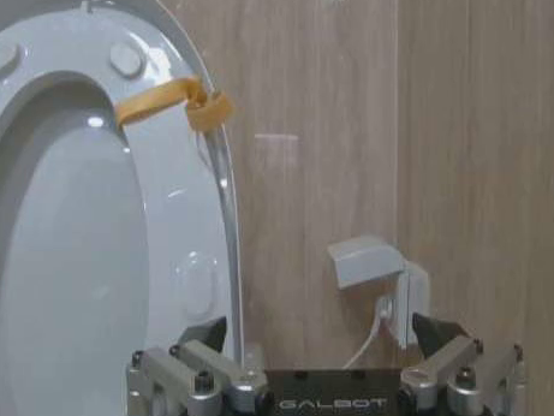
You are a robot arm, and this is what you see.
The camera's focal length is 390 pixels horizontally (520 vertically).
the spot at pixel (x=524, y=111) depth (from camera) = 419 millimeters
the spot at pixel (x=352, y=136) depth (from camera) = 729 millimeters
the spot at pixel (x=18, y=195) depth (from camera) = 443 millimeters
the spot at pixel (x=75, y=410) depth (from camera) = 425 millimeters
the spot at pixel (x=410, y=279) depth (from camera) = 605 millimeters
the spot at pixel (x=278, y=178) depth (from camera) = 719 millimeters
